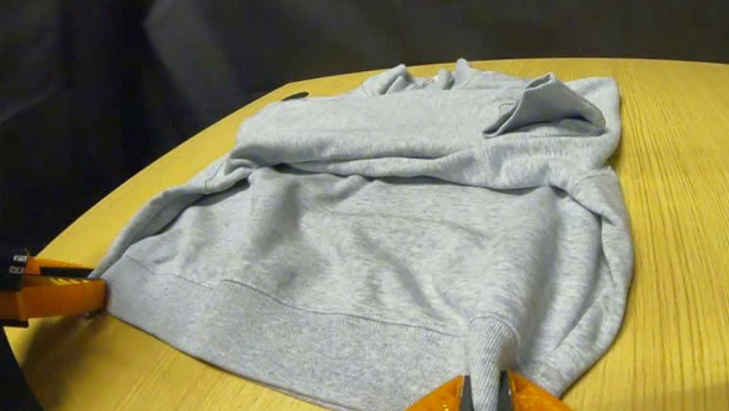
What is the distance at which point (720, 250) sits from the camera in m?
0.153

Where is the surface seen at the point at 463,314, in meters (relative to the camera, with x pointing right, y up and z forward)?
(0.046, -0.060, 0.182)

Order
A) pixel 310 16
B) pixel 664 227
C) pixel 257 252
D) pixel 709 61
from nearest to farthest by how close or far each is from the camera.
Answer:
pixel 664 227, pixel 257 252, pixel 709 61, pixel 310 16

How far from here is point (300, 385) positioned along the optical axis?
0.179 meters

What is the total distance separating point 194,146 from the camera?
0.637m

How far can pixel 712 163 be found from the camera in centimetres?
21.8

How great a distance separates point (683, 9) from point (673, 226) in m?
0.521

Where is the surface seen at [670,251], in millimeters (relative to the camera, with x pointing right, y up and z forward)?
(164, -30, 169)

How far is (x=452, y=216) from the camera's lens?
260mm

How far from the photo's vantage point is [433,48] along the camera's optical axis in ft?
2.214

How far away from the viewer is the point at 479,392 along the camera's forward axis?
0.121 meters

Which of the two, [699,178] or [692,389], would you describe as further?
[699,178]

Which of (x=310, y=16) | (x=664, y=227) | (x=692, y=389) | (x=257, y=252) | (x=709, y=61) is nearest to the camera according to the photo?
(x=692, y=389)

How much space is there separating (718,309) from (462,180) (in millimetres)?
201

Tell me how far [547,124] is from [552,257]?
154mm

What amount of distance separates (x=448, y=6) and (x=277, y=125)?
1.385 ft

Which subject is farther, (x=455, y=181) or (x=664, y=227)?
(x=455, y=181)

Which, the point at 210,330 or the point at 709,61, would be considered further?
the point at 709,61

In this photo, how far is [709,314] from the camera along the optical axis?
127 millimetres

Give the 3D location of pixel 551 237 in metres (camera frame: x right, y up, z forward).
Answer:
(0.099, -0.020, 0.197)

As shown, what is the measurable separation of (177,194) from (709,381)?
441 mm

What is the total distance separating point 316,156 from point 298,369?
0.216m

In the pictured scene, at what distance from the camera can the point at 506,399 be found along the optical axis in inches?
4.42
